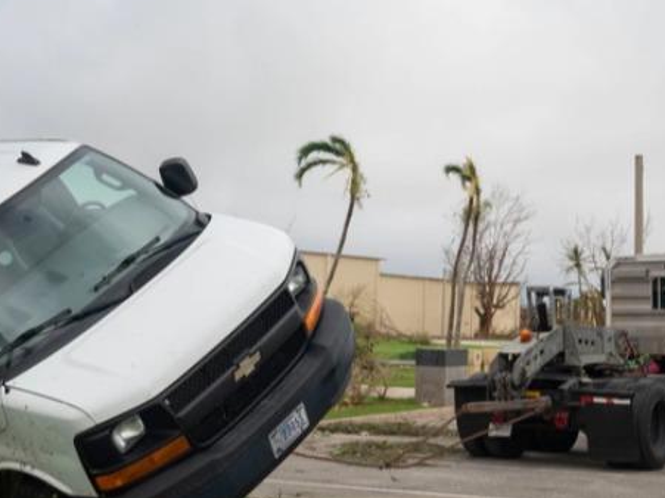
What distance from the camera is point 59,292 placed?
7122 mm

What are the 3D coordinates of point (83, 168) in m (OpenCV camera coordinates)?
(-1.54, -0.49, 7.94)

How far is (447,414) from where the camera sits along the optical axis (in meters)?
21.4

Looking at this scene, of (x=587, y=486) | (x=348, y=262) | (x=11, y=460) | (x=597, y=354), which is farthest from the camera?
(x=348, y=262)

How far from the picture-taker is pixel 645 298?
689 inches

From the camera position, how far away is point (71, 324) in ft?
22.6

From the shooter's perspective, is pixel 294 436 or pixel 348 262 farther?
pixel 348 262

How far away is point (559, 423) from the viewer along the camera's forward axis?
571 inches

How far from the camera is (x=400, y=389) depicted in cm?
2716

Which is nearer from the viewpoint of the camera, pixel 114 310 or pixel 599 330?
pixel 114 310

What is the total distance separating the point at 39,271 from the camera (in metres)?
7.21

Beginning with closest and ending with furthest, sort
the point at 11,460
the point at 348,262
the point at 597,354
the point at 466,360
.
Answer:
the point at 11,460 < the point at 597,354 < the point at 466,360 < the point at 348,262

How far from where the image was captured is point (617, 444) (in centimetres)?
1399

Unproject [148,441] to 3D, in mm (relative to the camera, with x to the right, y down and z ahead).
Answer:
(-925, 966, 6507)

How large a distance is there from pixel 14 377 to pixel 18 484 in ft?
1.92

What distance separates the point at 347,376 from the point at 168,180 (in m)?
1.69

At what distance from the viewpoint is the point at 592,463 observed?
49.1ft

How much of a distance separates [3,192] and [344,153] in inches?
690

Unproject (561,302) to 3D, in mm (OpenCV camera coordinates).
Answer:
(2803, 662, 16368)

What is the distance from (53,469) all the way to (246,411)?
3.67 feet

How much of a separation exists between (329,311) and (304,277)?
30cm

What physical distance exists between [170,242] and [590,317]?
1283 cm
